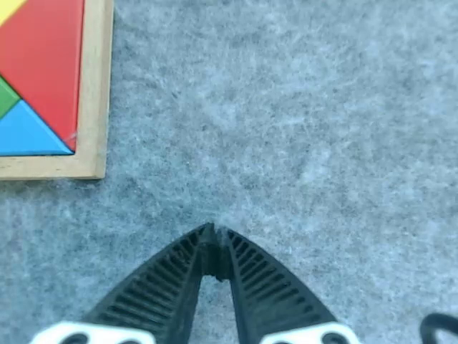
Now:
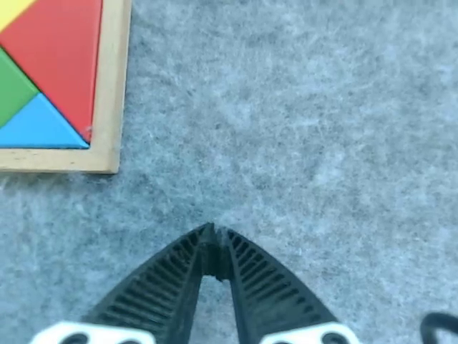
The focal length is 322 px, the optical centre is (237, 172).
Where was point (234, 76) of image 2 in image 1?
[218, 77]
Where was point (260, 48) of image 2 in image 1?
[244, 48]
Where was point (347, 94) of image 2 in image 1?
[332, 92]
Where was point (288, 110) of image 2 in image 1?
[274, 109]
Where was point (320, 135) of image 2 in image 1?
[306, 133]
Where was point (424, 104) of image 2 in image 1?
[407, 99]
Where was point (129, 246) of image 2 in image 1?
[119, 251]
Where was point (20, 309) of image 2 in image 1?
[12, 317]
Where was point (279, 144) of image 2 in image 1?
[266, 143]
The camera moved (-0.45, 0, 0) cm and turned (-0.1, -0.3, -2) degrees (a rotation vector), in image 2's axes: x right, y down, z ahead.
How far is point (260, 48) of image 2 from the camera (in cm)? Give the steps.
Same point in image 1: (244, 48)
Lens distortion: small
Corrected for the turn = (244, 48) rotated by (0.1, 0.3, 2) degrees = (250, 48)
Parallax in x = 250 − 260 = -10 px
Pixels from centre = 250 − 237 = 13 px
Depth = (focal length × move right − pixels from centre × move ahead) ÷ parallax = (322 × (-0.45) − 13 × 0) ÷ (-10) = (-144.9 − 0) ÷ (-10) = -144.9 ÷ (-10) = 14.5 cm
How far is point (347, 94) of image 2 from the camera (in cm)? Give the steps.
Same point in image 1: (332, 92)
Lens distortion: small
Corrected for the turn = (332, 92) rotated by (0.1, 0.3, 2) degrees = (337, 95)
Parallax in x = 337 − 347 = -10 px
Pixels from centre = 337 − 237 = 100 px
Depth = (focal length × move right − pixels from centre × move ahead) ÷ parallax = (322 × (-0.45) − 100 × 0) ÷ (-10) = (-144.9 − 0) ÷ (-10) = -144.9 ÷ (-10) = 14.5 cm
